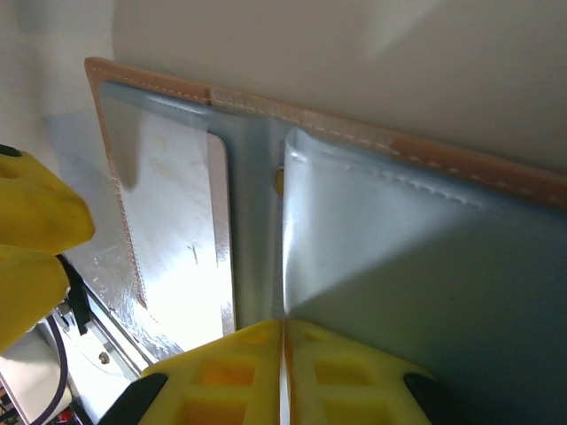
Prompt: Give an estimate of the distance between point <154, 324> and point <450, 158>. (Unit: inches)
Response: 6.4 inches

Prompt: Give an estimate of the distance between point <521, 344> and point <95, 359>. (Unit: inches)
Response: 13.7 inches

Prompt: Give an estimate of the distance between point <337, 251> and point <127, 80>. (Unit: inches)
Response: 3.1 inches

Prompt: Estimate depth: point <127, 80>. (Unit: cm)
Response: 10.2 centimetres

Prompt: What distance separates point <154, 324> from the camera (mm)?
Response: 171 millimetres

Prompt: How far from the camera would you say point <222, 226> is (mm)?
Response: 93 millimetres

